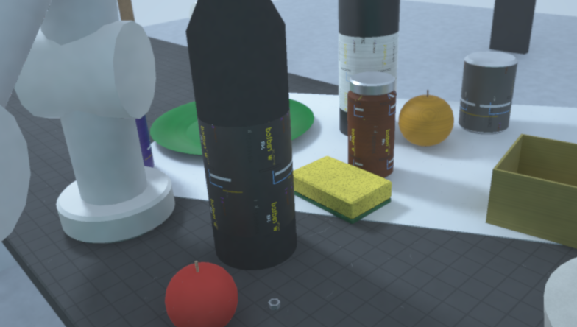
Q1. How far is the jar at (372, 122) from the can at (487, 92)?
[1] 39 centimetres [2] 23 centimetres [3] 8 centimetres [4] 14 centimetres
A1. [2]

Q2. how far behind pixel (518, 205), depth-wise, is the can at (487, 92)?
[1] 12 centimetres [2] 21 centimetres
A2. [2]

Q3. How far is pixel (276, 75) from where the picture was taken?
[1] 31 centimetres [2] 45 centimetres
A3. [2]

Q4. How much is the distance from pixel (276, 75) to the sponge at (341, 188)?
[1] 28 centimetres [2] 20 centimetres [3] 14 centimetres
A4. [2]

